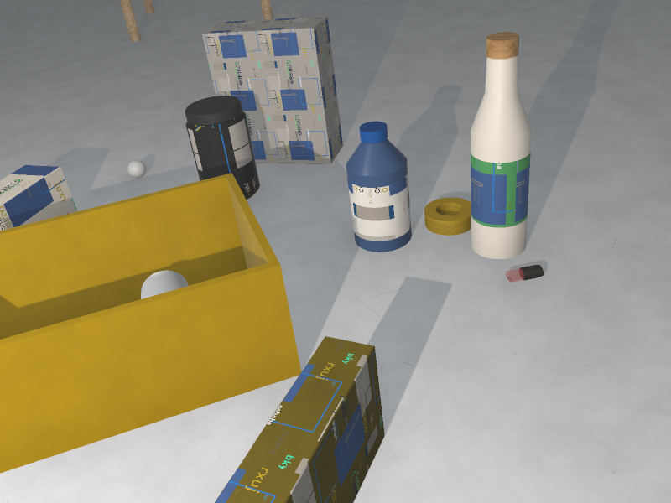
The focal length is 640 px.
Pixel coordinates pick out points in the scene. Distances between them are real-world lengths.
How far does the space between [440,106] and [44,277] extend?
71.4 cm

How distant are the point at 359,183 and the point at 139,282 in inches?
10.34

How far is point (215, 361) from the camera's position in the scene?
0.545m

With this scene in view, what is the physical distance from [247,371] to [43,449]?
177 millimetres

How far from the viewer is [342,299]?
26.43 inches

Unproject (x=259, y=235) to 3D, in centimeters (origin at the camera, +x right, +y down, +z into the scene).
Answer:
(-6.7, -1.4, 56.4)

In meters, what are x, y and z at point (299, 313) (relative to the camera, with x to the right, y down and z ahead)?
(-0.037, 0.064, 0.660)

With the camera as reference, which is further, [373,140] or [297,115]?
[297,115]

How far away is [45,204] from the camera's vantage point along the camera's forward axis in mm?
858

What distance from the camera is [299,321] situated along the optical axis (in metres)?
0.649

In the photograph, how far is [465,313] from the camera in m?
0.629

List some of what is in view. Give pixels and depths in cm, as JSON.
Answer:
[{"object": "bottle", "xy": [379, 191], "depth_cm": 69.8}, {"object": "plug", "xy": [524, 273], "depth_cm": 65.6}, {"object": "ball", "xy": [137, 168], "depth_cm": 98.4}]

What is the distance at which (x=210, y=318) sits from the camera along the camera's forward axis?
1.713ft

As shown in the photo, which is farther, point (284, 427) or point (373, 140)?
point (373, 140)

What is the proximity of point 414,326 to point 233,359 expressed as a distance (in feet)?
0.590

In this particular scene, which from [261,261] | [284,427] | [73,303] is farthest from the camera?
[73,303]

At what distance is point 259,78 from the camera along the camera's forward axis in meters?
0.916

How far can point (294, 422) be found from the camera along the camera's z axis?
40.7cm
